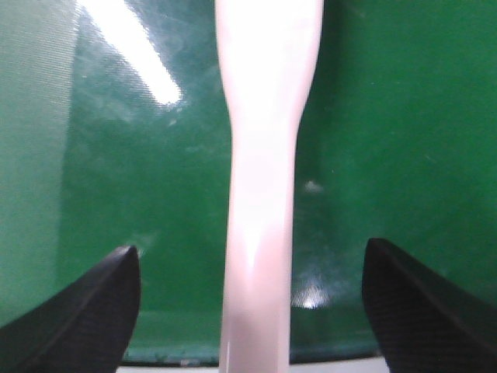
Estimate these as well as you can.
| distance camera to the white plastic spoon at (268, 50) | 14.0 cm |
